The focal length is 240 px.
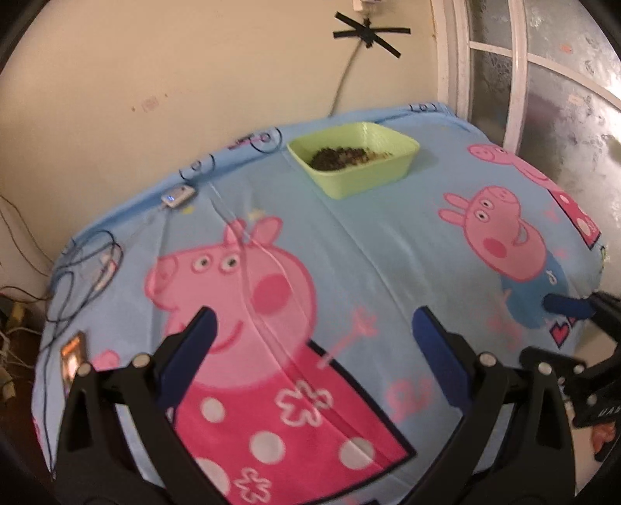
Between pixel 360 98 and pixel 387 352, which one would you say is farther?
pixel 360 98

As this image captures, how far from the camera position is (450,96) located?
0.53 meters

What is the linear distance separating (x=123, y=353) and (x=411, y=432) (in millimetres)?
314

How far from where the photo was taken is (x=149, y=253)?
0.32 m

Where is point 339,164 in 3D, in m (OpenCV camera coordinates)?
(0.041, -0.131, 0.367)

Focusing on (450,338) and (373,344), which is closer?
(450,338)

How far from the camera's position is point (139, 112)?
333 millimetres

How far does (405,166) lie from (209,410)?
1.236 feet

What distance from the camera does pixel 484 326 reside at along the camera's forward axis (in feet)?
0.57

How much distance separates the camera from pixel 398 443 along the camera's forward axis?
4.94 inches

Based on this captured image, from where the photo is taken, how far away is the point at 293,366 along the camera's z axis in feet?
0.60

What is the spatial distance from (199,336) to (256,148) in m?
0.45

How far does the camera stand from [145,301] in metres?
0.25

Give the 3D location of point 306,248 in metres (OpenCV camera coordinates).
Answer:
(-0.008, 0.002, 0.274)

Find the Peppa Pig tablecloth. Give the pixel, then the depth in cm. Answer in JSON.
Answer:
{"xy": [372, 248], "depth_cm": 25.6}

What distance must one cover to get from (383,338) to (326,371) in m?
0.06

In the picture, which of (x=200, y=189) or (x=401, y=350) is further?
(x=200, y=189)

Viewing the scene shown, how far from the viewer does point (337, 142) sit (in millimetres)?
413
